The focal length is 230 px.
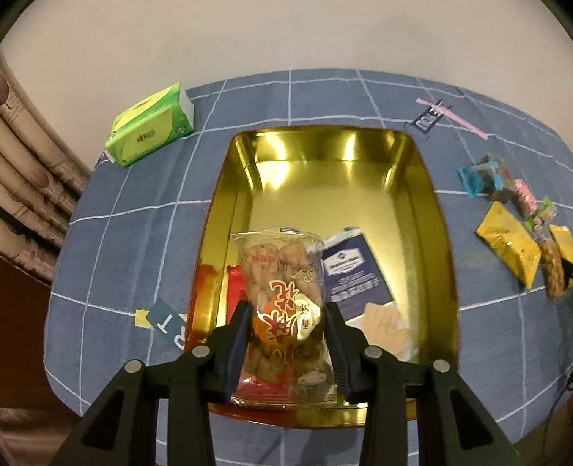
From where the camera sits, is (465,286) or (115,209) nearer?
(465,286)

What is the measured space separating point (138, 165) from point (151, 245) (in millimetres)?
162

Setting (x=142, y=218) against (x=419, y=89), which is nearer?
(x=142, y=218)

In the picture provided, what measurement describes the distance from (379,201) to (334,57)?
0.323 m

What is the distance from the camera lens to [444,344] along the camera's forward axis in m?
0.121

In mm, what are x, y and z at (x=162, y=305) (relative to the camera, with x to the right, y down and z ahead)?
(-116, 67, 189)

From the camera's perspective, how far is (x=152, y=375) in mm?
61

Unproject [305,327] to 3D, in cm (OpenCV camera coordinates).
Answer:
(0.9, 4.5, 10.5)

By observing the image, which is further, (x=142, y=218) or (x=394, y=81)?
(x=394, y=81)

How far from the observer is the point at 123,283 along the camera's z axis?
20.5cm

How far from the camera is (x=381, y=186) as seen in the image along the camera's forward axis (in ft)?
0.723

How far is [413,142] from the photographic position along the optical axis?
0.598ft

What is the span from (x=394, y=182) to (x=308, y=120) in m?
0.141

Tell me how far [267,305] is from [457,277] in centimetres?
17.9

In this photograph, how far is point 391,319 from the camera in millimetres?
148

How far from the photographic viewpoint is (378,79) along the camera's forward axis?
1.085 feet

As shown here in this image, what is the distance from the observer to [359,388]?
6.0 centimetres
